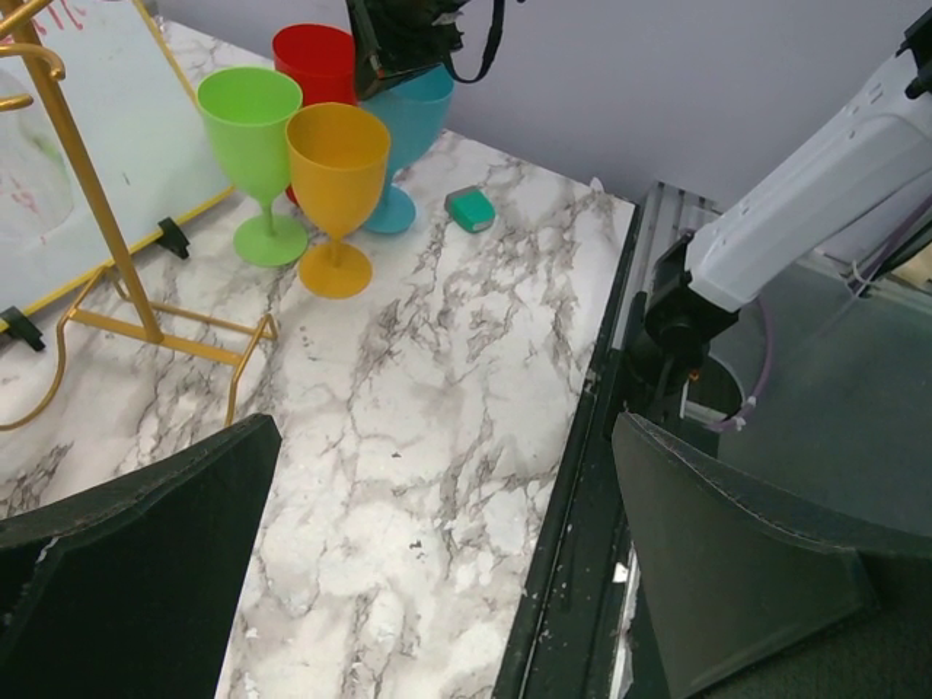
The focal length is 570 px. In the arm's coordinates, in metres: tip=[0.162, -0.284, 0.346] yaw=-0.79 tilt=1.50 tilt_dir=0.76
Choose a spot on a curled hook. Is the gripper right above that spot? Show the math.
Curled hook: pixel (26, 54)
Spot straight below the gripper: (377, 644)
Error right in the picture ≈ -0.197 m
Error up in the picture ≈ 0.198 m
Picture right, in the arm's axes = (cos(yaw), sin(yaw)) = (cos(-0.79), sin(-0.79)) = (0.704, -0.710)
Picture up, in the arm's axes = (-sin(yaw), cos(yaw)) = (0.710, 0.704)
Move = error right × picture right + error up × picture up = -0.197 × (0.704, -0.710) + 0.198 × (0.710, 0.704) = (0.002, 0.279) m
New position = tip + move = (0.162, -0.284) + (0.002, 0.279) = (0.164, -0.005) m
Length of the move = √(0.002² + 0.279²) = 0.279 m
Lined up (within 0.02 m)? 0.279 ≥ 0.02, so no
